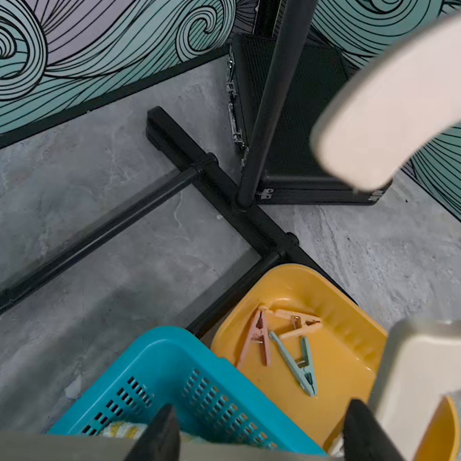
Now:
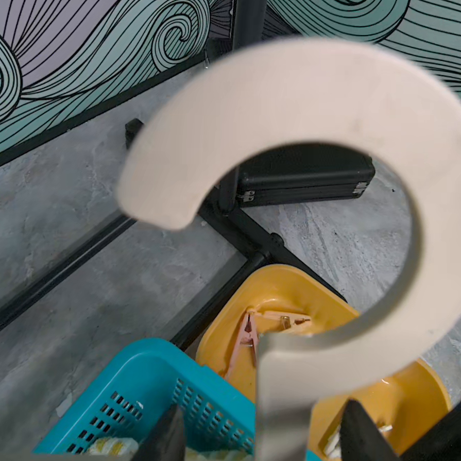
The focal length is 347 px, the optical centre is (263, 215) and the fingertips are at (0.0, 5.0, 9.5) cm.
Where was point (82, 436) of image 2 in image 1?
[98, 418]
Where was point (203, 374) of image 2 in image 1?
[221, 366]
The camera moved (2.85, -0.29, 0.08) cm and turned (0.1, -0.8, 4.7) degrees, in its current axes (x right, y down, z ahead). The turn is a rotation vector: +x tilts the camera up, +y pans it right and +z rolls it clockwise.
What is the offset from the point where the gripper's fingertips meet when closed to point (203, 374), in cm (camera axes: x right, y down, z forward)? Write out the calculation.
Match in image 1: (221, 366)
Lens distortion: small
Corrected for the turn = (221, 366) rotated by (-0.1, 0.8, -4.7) degrees = (238, 369)
Shift in x = 238 - 203 = 35 px
Pixels from centre = 238 - 263 = -25 px
Depth = (focal length × move right - pixels from centre × move ahead) / shift = (347 × 2.85 - (-25) × 0.08) / 35 = (988.95 - (-2)) / 35 = 990.95 / 35 = 28.3 cm
Right of the camera ≈ -4.8 cm
Down from the camera ≈ 12.1 cm
Offset = (right, down, depth) - fingertips = (-4.8, 12.1, 28.3) - (0.0, 5.0, 9.5) = (-4.8, 7.1, 18.8) cm
If I closed now, would that point be between the fingertips? no
